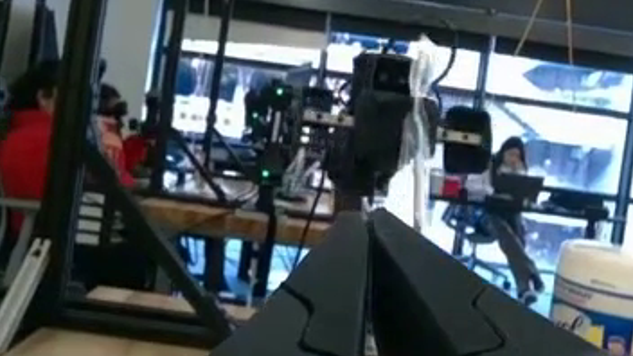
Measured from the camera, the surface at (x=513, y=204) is 12 feet away.
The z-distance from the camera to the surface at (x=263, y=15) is 15 feet.
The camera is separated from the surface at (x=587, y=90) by 15 feet.
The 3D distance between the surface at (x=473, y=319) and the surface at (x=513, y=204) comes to 13 feet.
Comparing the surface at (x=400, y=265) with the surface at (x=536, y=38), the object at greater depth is the surface at (x=536, y=38).
